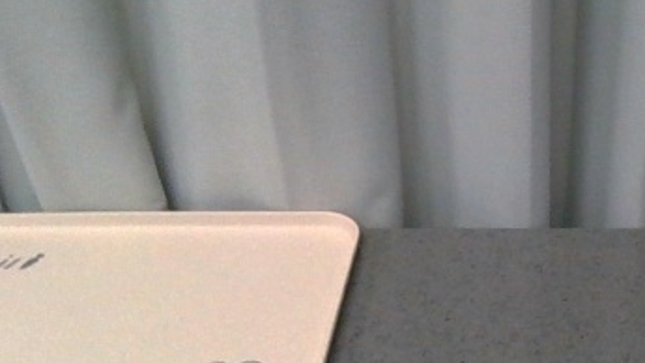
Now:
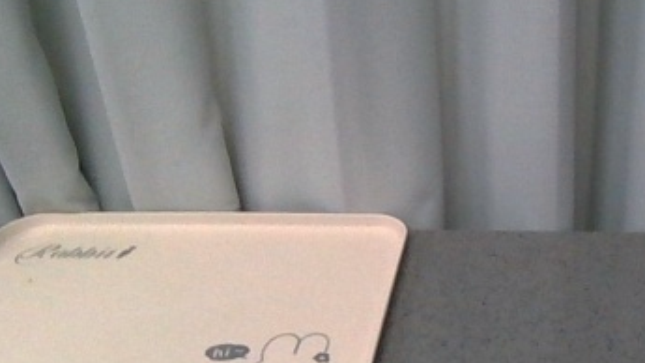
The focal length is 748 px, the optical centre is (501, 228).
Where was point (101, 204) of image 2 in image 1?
[5, 203]
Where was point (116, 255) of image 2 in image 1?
[20, 265]
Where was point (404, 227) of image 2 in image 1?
[356, 226]
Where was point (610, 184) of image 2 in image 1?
[590, 175]
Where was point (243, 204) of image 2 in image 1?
[170, 201]
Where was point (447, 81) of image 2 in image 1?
[402, 59]
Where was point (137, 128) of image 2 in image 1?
[37, 117]
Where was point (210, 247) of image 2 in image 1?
[131, 255]
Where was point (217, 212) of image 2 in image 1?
[138, 212]
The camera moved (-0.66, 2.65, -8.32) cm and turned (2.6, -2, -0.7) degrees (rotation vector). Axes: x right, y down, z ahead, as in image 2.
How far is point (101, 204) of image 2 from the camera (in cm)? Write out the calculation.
In image 1: (5, 203)
Lens distortion: too large to triangulate
Estimated depth ≈ 71.2 cm
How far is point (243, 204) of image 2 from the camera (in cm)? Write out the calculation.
In image 1: (170, 201)
Lens distortion: small
Corrected for the turn = (170, 201) rotated by (-2.6, 2, 0.7) degrees = (201, 231)
Shift in x = 201 - 243 = -42 px
Pixels from centre = 201 - 501 = -300 px
Depth = (focal length · move right - pixels from centre · move ahead) / shift = (748 · (-0.66) - (-300) · (-8.32)) / (-42) = (-493.68 - 2496) / (-42) = -2989.68 / (-42) = 71.2 cm
